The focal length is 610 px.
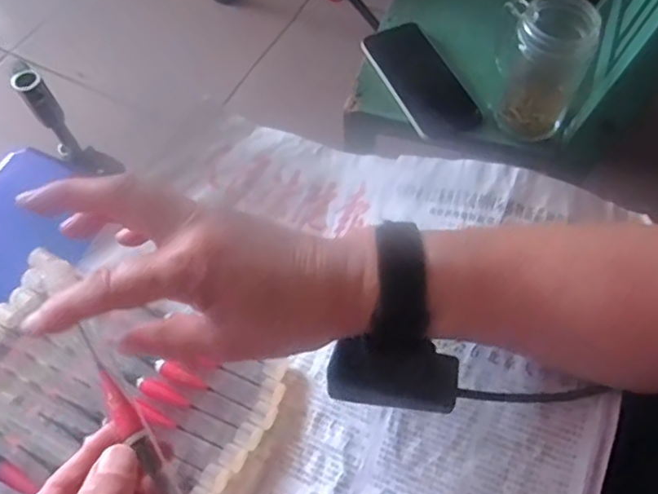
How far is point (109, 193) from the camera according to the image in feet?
0.978

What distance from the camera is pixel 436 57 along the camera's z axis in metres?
0.687

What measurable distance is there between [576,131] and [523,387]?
36.0 cm

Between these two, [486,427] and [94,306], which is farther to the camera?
[486,427]

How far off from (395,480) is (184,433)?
13.9cm

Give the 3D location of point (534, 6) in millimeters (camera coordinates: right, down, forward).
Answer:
(201, -236, 579)

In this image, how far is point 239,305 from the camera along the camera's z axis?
290mm

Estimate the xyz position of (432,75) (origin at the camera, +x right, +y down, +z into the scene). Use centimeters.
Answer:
(11.8, -19.5, 68.3)

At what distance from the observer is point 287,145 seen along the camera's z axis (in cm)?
49.5

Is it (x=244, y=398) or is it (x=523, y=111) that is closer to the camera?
(x=244, y=398)

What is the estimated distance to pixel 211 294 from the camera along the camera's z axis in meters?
0.286

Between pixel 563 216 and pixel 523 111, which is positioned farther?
pixel 523 111

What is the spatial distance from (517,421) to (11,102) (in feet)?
3.391

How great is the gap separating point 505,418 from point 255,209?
0.240 meters

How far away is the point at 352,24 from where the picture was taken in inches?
41.86

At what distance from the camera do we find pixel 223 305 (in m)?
0.289

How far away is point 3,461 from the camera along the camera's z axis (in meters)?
0.399

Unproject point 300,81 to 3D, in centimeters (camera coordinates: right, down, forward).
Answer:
(-5.4, -31.6, 115.7)

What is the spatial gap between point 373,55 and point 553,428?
0.498 m

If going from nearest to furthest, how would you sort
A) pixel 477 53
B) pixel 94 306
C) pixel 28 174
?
pixel 94 306 < pixel 28 174 < pixel 477 53

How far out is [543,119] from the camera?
0.651m

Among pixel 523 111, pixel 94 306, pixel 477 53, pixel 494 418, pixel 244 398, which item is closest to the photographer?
pixel 94 306

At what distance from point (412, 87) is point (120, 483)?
0.534 metres
